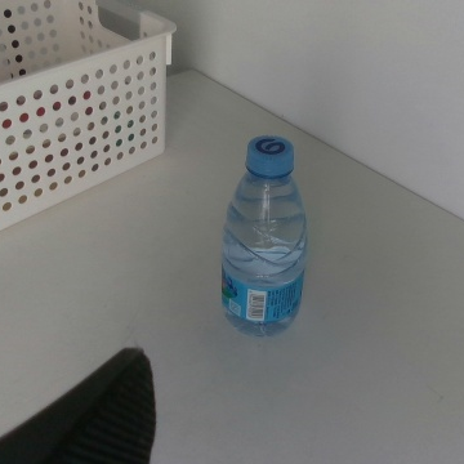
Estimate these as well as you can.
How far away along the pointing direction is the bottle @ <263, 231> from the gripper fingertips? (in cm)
~28.0cm
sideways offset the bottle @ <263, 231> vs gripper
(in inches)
1.1in left
